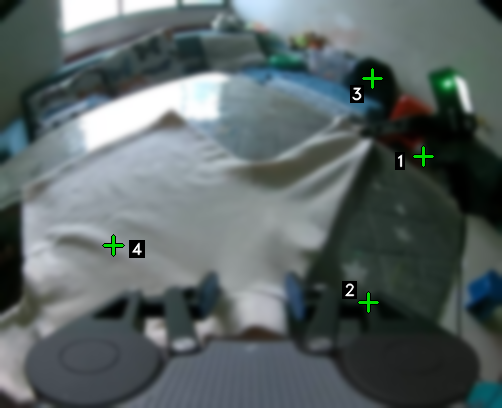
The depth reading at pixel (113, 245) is 0.184 meters.
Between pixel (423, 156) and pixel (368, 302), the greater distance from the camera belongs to pixel (423, 156).
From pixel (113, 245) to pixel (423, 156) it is 0.378 meters.
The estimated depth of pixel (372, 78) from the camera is 1.332 meters.
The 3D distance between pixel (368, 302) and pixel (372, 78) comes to 1.869 meters.
